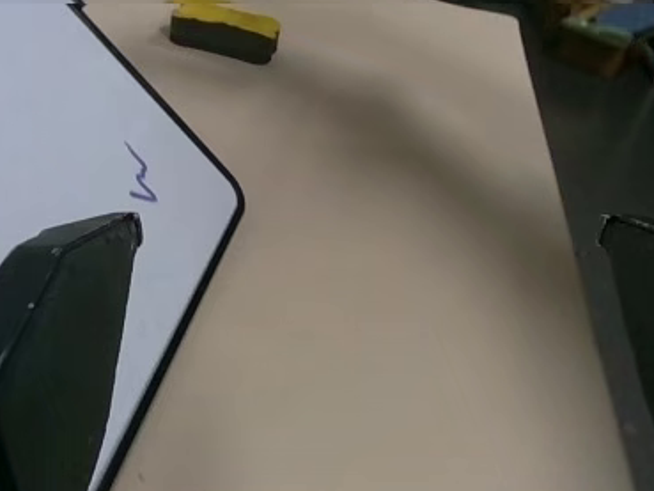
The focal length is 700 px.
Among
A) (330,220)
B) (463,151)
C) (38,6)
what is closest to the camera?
(38,6)

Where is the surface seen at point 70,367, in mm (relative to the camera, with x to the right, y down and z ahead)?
(-28, 13, 75)

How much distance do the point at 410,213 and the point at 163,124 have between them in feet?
0.416

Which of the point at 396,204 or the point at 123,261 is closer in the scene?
the point at 123,261

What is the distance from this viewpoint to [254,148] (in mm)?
360

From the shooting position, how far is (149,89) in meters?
0.294

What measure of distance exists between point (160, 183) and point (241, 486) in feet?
0.393

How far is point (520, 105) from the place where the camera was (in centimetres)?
46.8

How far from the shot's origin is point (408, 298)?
0.295 meters

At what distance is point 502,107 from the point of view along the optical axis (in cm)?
46.0

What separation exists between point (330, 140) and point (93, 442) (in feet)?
1.021

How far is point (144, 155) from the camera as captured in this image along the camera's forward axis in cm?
27.3

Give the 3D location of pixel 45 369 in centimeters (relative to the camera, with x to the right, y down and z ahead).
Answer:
(-2.8, 1.2, 6.9)

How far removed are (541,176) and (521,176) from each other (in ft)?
0.043

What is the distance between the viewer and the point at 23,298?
6.8 centimetres

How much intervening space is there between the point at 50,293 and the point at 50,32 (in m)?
0.221

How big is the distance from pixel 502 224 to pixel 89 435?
296mm

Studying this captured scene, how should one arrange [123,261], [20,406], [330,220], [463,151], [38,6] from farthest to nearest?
1. [463,151]
2. [330,220]
3. [38,6]
4. [123,261]
5. [20,406]

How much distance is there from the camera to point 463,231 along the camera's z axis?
34.2 cm

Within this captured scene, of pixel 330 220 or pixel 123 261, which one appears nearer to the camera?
pixel 123 261

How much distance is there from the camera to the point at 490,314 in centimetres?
29.7

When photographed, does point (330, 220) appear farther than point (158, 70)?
No

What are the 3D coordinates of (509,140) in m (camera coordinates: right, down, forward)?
(0.112, -0.064, 0.424)
